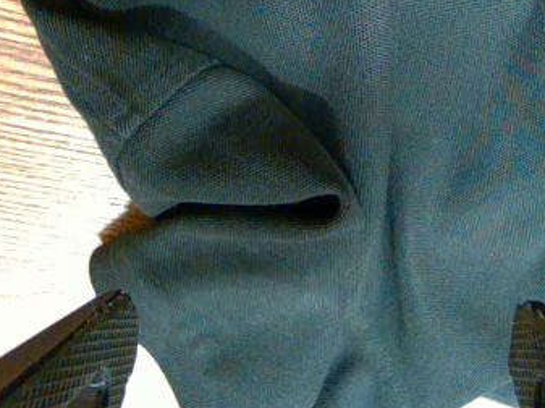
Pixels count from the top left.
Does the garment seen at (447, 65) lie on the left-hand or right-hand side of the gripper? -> I'm going with right.
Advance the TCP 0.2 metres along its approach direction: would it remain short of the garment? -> No
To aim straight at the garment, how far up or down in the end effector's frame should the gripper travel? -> Just 0.017 metres up.
